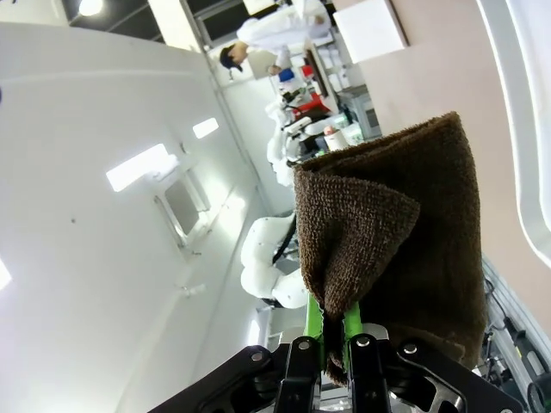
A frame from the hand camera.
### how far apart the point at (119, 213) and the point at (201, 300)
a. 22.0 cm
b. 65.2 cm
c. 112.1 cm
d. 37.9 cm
c

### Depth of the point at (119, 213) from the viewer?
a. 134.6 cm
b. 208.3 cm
b

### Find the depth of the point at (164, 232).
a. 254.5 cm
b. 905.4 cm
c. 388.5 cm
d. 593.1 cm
a

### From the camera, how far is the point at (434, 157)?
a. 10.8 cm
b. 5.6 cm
a

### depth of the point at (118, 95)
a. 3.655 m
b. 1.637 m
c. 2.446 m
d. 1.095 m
c

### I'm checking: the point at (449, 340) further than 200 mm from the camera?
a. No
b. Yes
a

